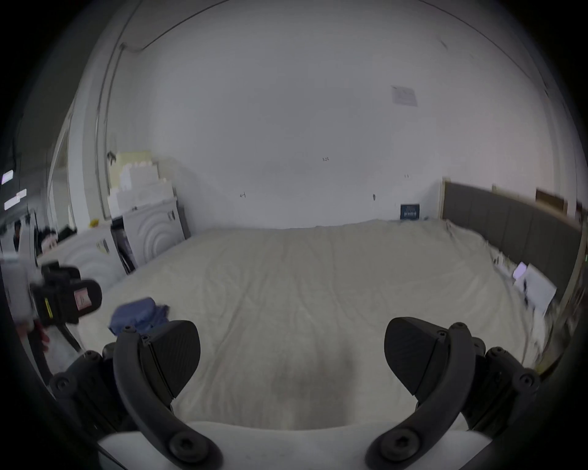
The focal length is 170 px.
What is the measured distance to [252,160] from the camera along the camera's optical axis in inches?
46.86

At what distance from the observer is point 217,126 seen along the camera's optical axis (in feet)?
3.650

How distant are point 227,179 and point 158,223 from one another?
0.636 meters

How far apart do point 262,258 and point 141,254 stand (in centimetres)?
87.7

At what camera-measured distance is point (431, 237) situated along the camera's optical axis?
0.772 metres

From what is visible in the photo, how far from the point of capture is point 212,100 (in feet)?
3.374

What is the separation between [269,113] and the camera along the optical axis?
41.46 inches

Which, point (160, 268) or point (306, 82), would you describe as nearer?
point (160, 268)

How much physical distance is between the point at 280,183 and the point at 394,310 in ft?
3.529

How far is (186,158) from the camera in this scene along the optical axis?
4.024 feet

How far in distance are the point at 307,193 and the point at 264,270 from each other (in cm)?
72.7

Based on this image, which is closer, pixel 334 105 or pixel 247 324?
pixel 247 324

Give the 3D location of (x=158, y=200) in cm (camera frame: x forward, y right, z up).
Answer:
(109.9, -107.8, 27.6)

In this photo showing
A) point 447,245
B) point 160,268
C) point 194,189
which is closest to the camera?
point 447,245

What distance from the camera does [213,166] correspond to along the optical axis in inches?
48.64

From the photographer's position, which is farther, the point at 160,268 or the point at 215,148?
the point at 215,148

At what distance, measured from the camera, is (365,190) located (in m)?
1.166

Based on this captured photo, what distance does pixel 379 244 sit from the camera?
809mm

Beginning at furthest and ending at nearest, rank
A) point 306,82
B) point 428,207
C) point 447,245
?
point 428,207 > point 306,82 > point 447,245

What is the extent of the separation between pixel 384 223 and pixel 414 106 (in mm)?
981

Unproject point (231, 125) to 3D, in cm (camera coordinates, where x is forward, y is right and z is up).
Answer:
(110.6, -48.2, 83.7)

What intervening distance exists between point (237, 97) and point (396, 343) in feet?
5.042

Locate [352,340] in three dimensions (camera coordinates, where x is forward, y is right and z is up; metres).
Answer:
(0.356, 0.141, -0.252)
